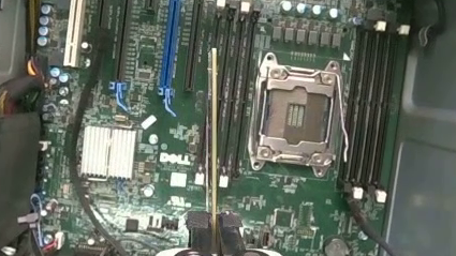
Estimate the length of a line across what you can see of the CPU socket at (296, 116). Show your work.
Physical size ≈ 8.4 cm
Opposite edges: (290, 163), (303, 67)
Size in pixels = √((303 - 290)² + (163 - 67)²) = 97 px
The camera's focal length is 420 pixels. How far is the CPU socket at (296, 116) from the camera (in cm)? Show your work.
Distance = focal length · physical size / size in pixels = 420 · 8.4 / 97 = 36.4 cm
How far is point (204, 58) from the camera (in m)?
0.370
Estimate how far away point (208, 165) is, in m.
0.370
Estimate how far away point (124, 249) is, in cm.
37.3
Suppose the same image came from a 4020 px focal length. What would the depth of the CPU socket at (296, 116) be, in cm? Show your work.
Distance = focal length · physical size / size in pixels = 4020 · 8.4 / 97 = 348.1 cm
